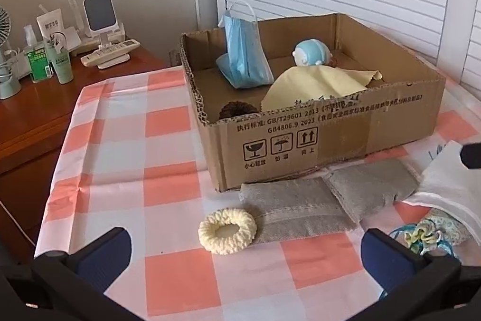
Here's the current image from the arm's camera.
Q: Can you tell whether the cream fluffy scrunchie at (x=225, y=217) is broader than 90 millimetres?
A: no
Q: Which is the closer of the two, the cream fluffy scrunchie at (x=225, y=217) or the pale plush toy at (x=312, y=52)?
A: Closer: the cream fluffy scrunchie
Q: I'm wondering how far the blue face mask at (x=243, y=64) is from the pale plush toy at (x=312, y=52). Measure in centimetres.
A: About 9.7 centimetres.
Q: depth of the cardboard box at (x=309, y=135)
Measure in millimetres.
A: That's 308 millimetres.
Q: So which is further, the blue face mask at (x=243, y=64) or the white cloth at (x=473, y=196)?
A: Farther: the blue face mask
